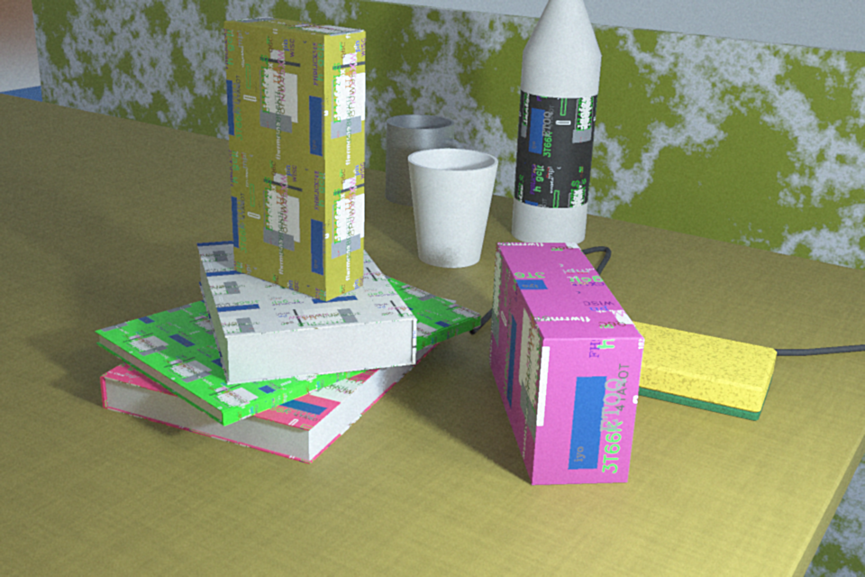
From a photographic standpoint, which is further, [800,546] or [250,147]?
[250,147]

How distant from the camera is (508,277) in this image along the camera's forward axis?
684mm

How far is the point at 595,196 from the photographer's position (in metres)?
1.49

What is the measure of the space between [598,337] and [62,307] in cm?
47.7

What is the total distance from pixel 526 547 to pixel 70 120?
1159 millimetres

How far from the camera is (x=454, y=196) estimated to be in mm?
923

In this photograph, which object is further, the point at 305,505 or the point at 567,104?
the point at 567,104

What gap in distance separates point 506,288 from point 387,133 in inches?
19.11

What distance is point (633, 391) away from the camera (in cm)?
59.5

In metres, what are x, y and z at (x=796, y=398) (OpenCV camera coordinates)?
(0.261, 0.079, 0.730)

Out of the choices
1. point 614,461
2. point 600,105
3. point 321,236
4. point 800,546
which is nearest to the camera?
point 800,546

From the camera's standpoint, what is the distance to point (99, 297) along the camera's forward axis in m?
0.86

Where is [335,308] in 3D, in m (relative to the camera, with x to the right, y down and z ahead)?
(-0.065, 0.014, 0.682)

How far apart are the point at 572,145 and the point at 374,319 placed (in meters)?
0.40

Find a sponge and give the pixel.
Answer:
(705, 371)

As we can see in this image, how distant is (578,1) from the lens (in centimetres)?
96.3

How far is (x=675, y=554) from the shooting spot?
0.55 meters

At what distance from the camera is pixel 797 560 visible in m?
0.55
